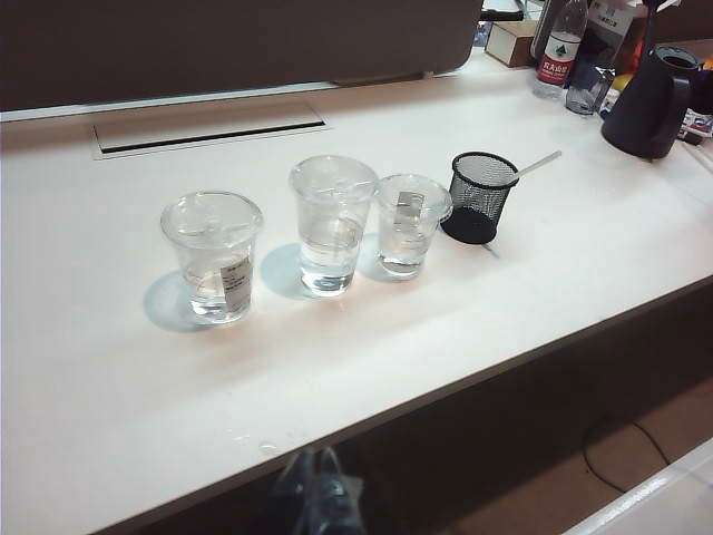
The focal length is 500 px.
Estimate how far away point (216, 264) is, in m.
0.493
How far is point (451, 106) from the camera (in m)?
1.071
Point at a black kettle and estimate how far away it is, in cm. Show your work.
Position in the image: (642, 125)
Endpoints: (627, 87), (684, 115)
Size in pixels = sqrt((684 - 627)^2 + (115 - 87)^2) = 64 px
Actual size ≈ 11.5 cm
Depth = focal length * actual size / size in pixels = 500 * 11.5 / 64 = 89.8 cm
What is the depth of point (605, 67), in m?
1.135
